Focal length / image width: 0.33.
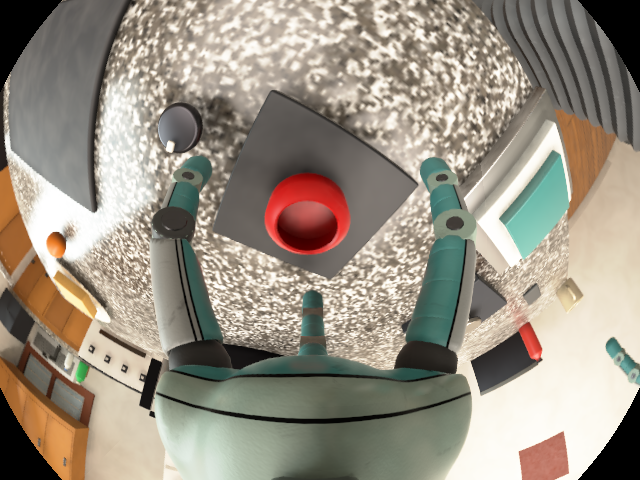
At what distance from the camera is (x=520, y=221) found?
0.145 metres

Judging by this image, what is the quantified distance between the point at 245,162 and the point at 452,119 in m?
0.168

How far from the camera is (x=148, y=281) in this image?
0.252 meters

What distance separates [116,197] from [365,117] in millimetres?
271

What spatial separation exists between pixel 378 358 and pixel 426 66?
0.550 meters

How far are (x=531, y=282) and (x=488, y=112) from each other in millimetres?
438

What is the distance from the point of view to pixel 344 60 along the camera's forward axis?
0.355ft

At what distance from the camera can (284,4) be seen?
7.7cm

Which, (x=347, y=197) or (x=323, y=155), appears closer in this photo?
(x=323, y=155)

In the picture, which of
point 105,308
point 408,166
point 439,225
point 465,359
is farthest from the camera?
point 465,359

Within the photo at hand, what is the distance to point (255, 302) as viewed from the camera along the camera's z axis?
0.276 metres

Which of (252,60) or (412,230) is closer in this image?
(252,60)

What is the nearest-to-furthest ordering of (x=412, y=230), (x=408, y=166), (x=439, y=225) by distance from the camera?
(x=439, y=225) → (x=408, y=166) → (x=412, y=230)

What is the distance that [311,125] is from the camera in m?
0.124

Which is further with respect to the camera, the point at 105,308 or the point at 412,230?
the point at 105,308

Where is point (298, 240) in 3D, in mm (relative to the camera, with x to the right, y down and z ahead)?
(-17, 0, 171)

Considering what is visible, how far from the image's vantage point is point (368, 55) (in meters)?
0.105

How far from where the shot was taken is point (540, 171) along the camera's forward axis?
11.8cm

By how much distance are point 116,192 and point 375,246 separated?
29.9 centimetres

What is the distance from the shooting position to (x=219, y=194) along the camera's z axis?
0.564ft

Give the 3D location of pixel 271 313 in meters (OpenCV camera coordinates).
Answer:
(-0.072, 0.108, 0.295)

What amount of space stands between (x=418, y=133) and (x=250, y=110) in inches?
5.12

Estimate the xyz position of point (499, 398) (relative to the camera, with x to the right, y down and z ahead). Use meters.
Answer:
(1.819, 1.606, 1.150)
